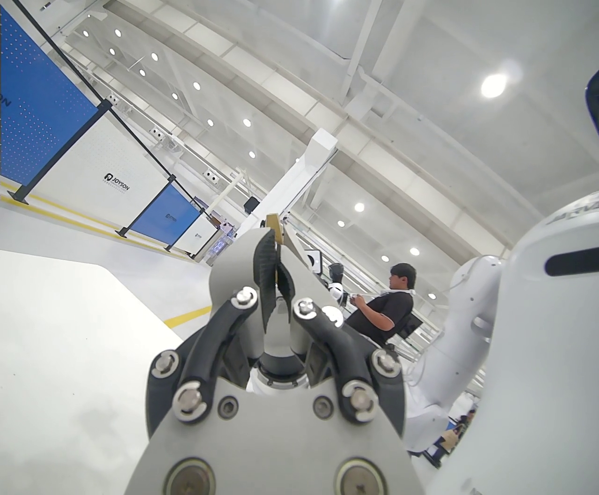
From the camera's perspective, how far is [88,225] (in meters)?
2.514

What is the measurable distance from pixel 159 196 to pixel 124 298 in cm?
324.5

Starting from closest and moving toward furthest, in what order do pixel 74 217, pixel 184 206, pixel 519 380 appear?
pixel 519 380 < pixel 74 217 < pixel 184 206

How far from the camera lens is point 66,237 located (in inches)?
74.52

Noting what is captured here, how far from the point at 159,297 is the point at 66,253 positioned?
96.0 cm

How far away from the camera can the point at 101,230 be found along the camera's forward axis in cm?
268.2

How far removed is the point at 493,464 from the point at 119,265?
286.2 cm

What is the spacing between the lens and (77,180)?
215.1 centimetres

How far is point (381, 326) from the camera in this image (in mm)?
1829

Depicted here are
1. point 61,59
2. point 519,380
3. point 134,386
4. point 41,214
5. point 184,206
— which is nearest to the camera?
point 519,380

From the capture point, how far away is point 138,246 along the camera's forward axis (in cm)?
329.4

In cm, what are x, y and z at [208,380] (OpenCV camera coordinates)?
(-2.4, 4.2, 7.0)

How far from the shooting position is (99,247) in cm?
228.5

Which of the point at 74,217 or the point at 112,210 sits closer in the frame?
the point at 74,217

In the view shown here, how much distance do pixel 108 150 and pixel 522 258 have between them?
10.075 feet

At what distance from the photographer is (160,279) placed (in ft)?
9.548

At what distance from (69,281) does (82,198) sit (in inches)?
103.31

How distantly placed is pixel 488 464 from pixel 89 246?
285.2 cm

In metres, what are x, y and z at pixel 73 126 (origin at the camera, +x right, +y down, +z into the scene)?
(-1.816, -1.072, 1.792)

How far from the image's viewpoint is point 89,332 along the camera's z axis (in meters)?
0.391

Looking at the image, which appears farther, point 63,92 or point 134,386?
point 63,92

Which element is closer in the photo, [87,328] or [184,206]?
[87,328]

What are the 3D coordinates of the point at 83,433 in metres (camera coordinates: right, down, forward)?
(-0.241, 0.220, 0.241)
